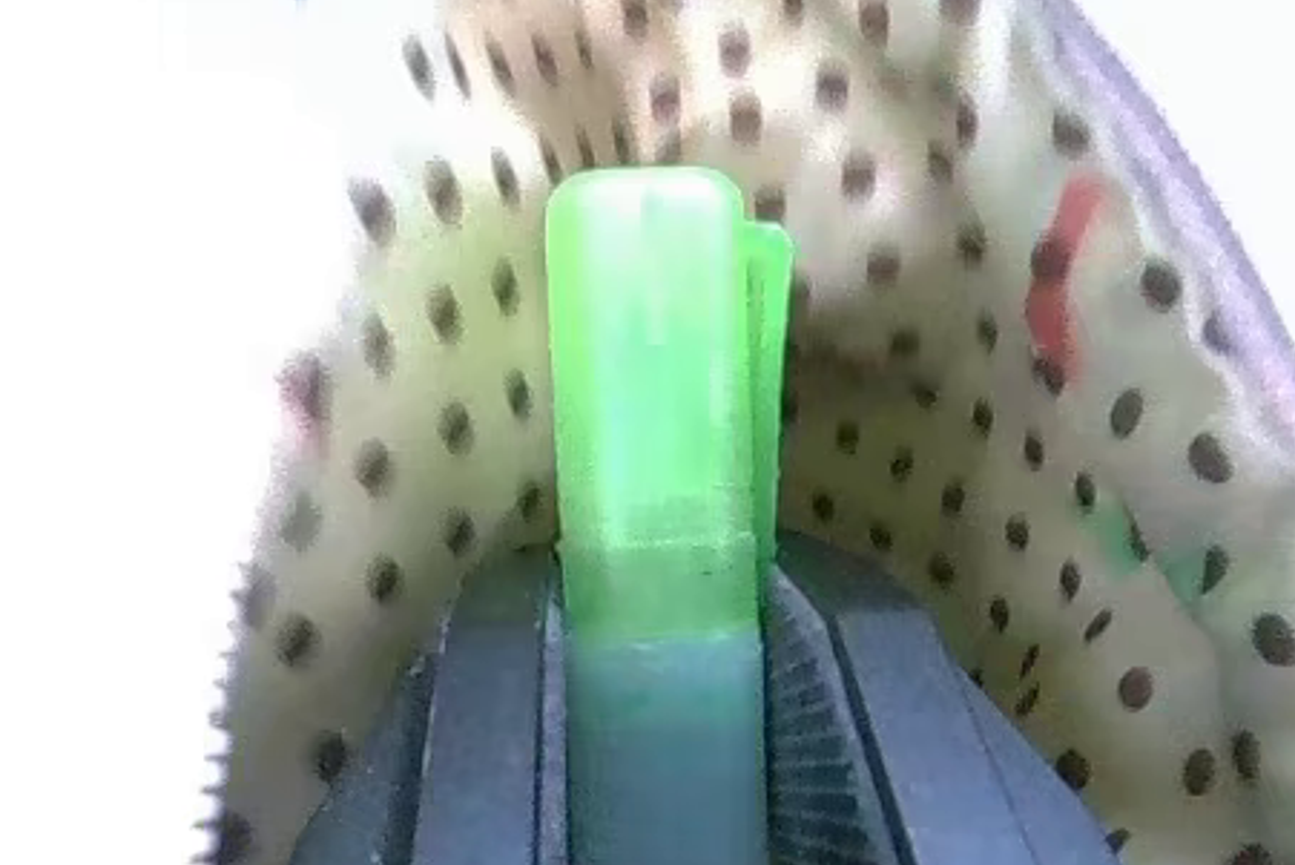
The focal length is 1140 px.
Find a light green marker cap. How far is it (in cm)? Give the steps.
Location: (647, 245)
Endpoints: (647, 171), (657, 636)
Apparent span = √((657 − 647)² + (636 − 171)²) = 465 px
Real span ≈ 3.5 cm
Depth = focal length × real span / apparent span = 1140 × 3.5 / 465 = 8.6 cm
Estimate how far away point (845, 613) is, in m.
0.08
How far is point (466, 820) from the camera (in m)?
0.06
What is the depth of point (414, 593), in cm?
8.1
